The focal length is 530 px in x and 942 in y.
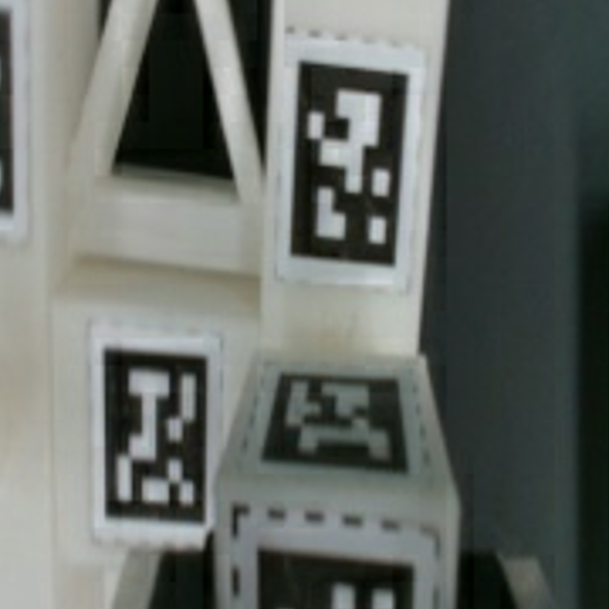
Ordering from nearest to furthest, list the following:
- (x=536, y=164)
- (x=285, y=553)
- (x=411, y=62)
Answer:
1. (x=285, y=553)
2. (x=411, y=62)
3. (x=536, y=164)

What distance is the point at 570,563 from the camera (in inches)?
8.73

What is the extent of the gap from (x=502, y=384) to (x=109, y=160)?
157 millimetres

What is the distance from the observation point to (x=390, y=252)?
100 millimetres

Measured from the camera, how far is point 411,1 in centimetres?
9.4

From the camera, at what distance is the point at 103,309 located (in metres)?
0.10

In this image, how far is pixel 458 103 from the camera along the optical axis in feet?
0.64

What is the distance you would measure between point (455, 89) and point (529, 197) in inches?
1.43

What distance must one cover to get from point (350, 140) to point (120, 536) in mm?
64

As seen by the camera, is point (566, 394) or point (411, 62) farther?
point (566, 394)

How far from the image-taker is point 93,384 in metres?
0.10

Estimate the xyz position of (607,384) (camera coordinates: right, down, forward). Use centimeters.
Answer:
(11.7, 1.7, 21.1)

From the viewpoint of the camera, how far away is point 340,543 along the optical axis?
66 mm

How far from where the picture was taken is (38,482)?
4.12 inches

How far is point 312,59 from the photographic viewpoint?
0.311 feet

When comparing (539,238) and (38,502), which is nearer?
(38,502)

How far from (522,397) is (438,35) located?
13.9cm

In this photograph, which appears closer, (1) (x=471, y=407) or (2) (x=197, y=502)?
(2) (x=197, y=502)

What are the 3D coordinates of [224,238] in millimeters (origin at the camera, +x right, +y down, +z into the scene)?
(-16, -8, 107)

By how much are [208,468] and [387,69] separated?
0.06 metres

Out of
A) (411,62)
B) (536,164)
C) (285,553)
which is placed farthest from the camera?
(536,164)

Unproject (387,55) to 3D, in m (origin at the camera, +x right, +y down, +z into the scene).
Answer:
(0.015, -0.025, 0.095)
